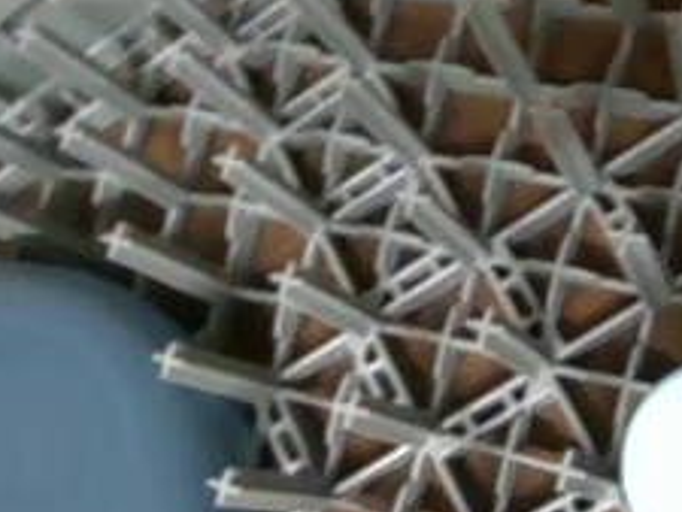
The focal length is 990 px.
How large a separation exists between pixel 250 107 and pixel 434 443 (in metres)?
0.16

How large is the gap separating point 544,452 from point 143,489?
0.15 meters

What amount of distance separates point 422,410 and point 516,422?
1.75 inches

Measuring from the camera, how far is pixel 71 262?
473 millimetres

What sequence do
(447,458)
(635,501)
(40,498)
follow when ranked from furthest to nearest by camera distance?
(447,458) > (40,498) > (635,501)

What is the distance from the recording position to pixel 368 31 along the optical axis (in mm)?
463

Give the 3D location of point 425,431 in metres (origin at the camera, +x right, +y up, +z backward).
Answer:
(0.034, -0.069, -0.381)

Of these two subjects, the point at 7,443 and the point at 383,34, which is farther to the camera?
the point at 383,34

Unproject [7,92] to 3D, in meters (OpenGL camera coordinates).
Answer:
(-0.164, 0.080, -0.525)

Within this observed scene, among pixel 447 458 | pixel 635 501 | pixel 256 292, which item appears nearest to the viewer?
pixel 635 501

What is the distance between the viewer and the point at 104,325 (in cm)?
39.1

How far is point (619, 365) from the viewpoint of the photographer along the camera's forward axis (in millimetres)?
375

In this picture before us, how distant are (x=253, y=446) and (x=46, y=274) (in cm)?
10.7

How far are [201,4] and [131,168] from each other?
102mm

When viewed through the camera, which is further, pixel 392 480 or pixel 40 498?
pixel 392 480

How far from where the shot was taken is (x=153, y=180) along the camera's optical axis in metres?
0.45

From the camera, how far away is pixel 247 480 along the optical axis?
346 millimetres

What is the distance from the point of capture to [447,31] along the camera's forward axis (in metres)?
0.43

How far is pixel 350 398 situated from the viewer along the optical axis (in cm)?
40.1

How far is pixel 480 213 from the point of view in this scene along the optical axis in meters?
0.41

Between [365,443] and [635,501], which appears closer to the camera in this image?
[635,501]

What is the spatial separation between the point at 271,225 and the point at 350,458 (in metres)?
0.12

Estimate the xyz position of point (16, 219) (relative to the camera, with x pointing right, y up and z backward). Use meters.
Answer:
(-0.136, 0.014, -0.442)
